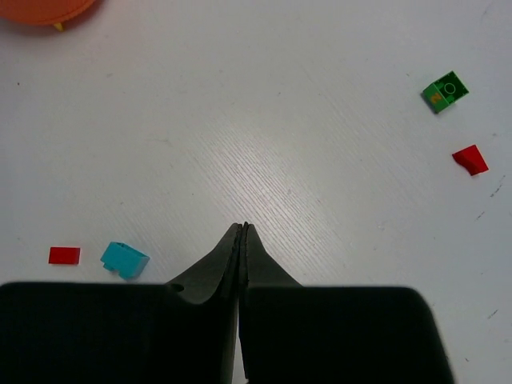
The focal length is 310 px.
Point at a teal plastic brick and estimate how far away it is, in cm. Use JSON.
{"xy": [120, 258], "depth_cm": 27.8}
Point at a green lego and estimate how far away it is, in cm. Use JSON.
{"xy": [445, 91], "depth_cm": 34.8}
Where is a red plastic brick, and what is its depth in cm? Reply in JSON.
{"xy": [61, 255], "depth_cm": 29.8}
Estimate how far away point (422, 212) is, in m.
0.341
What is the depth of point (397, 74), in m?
0.371
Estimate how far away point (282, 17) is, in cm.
37.3
